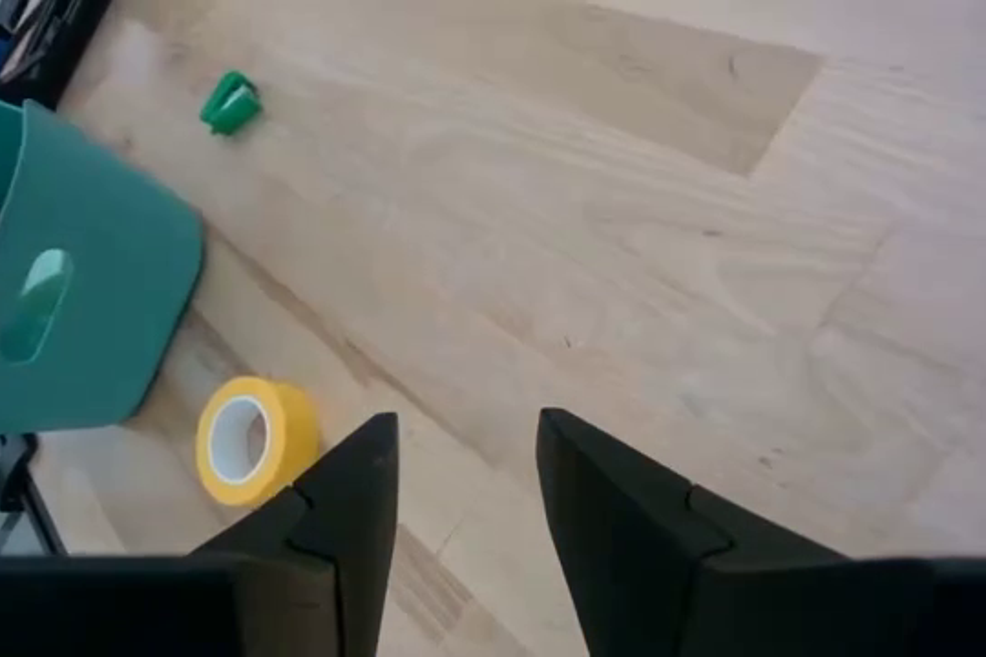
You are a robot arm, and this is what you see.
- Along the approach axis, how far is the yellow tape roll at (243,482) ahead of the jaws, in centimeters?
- Close to 14.1 centimeters.
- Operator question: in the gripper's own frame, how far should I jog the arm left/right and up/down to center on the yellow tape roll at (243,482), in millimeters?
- The gripper should go 89 millimeters left and 109 millimeters down.
